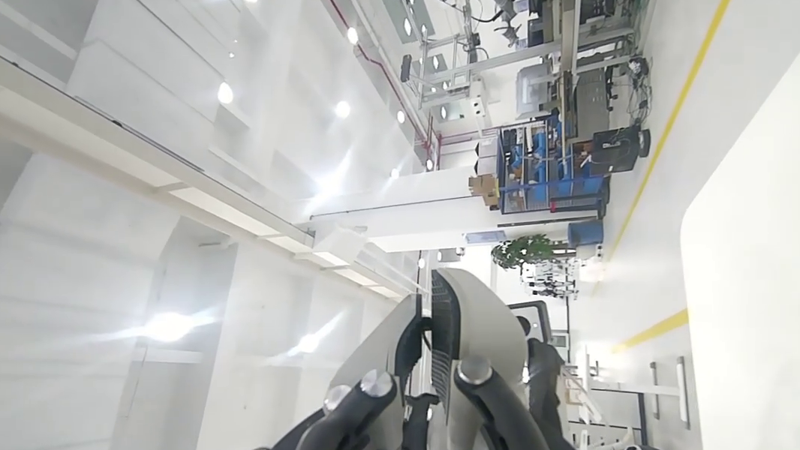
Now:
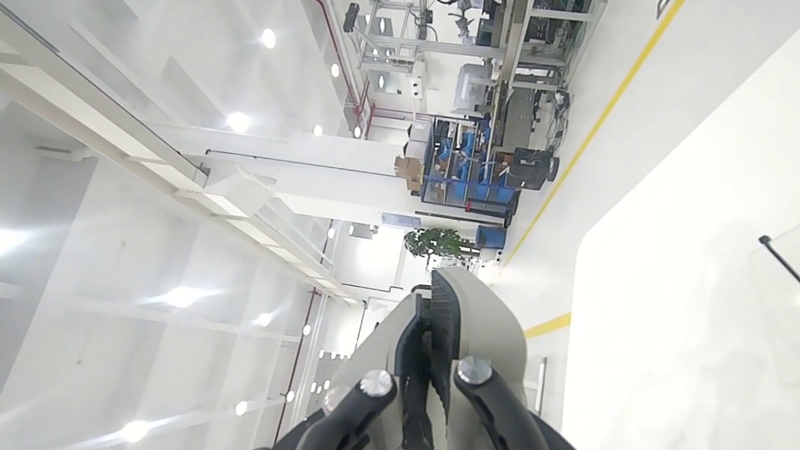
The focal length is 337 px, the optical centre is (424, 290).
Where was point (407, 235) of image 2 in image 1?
[494, 250]
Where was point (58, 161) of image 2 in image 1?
[214, 252]
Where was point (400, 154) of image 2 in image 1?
[472, 174]
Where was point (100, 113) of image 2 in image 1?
[235, 209]
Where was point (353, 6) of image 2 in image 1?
[406, 57]
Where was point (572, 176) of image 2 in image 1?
[670, 144]
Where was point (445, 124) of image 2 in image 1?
[512, 133]
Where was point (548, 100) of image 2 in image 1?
[623, 73]
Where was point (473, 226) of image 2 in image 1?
[563, 226]
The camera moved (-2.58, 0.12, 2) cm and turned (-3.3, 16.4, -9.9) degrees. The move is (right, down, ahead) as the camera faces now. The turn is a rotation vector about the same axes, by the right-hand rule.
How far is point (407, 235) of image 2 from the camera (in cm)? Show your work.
In image 1: (494, 250)
Lens distortion: small
Without the rotation = (494, 250) rotated by (3.3, -16.4, 9.9) degrees = (405, 235)
Parallax in x = 405 - 407 = -2 px, too small to triangulate
Depth ≈ 629.1 cm
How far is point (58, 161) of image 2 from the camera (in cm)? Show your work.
In image 1: (214, 252)
Lens distortion: small
Without the rotation = (214, 252) rotated by (3.3, -16.4, 9.9) degrees = (57, 163)
Parallax in y = 163 - 161 = 2 px, too small to triangulate
Depth ≈ 334.6 cm
